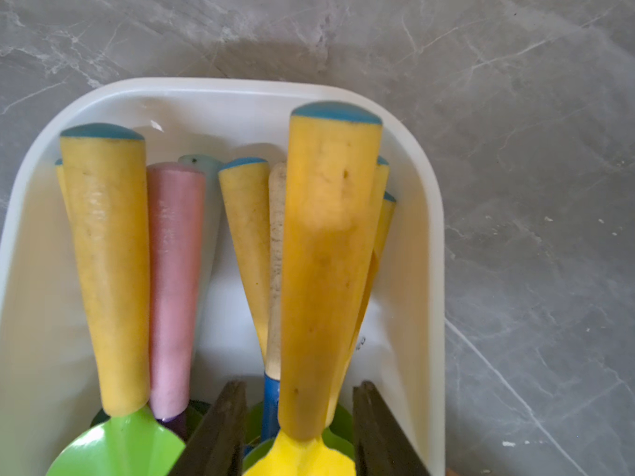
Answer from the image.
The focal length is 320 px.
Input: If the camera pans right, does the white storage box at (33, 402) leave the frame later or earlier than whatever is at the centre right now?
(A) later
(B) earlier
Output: B
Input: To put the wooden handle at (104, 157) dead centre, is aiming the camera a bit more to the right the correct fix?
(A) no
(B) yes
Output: A
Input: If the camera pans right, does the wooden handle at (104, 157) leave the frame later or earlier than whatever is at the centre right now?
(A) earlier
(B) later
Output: A
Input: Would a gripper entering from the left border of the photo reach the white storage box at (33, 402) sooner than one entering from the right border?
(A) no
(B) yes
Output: B
